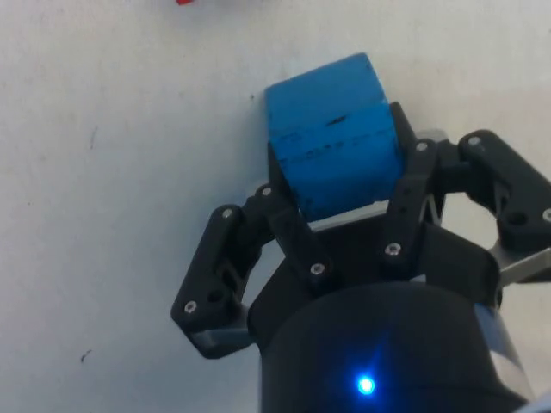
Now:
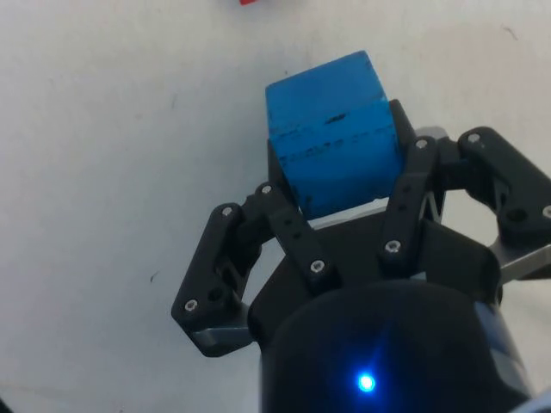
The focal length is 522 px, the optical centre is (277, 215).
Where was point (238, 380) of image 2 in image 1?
out of view
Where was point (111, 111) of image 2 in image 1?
[2, 153]
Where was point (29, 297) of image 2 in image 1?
out of view
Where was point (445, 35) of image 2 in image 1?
[475, 42]
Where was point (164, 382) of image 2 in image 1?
out of view
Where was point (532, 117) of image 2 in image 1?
out of view
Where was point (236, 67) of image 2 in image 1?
[179, 90]
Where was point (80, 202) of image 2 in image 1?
out of view
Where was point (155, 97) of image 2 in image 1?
[64, 133]
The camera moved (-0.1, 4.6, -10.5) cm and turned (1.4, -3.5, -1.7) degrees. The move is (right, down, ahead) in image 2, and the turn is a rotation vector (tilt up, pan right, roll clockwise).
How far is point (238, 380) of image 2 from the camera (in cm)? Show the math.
Match in image 1: out of view, so can't triangulate
Estimated depth ≈ 56.1 cm
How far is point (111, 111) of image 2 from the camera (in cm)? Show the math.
Match in image 1: (2, 153)
Lens distortion: small
Corrected for the turn = (2, 153) rotated by (-1.4, 3.5, 1.7) degrees = (44, 160)
Shift in x = 44 - 111 = -67 px
Pixels from centre = 44 - 277 = -233 px
Depth = (focal length × move right - pixels from centre × move ahead) / shift = (522 × (-0.1) - (-233) × (-10.5)) / (-67) = (-52.2 - 2446.5) / (-67) = -2498.7 / (-67) = 37.3 cm
